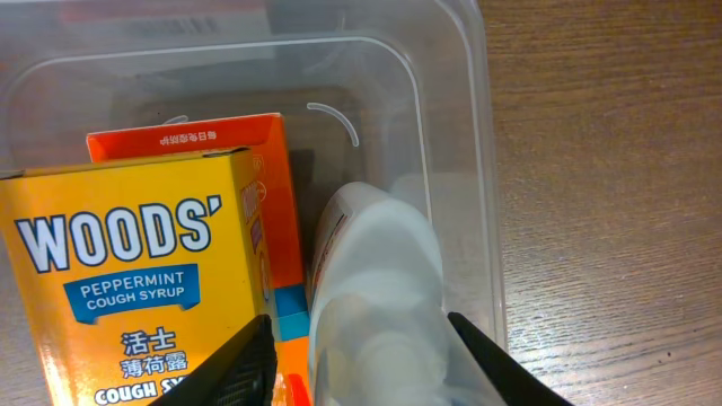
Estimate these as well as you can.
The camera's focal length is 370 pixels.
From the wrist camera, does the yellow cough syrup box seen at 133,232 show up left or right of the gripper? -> left
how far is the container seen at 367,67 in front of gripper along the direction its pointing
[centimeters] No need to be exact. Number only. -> 12
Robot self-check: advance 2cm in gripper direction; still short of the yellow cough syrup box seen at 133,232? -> No
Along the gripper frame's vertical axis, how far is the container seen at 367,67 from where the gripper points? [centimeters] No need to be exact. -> up by 5
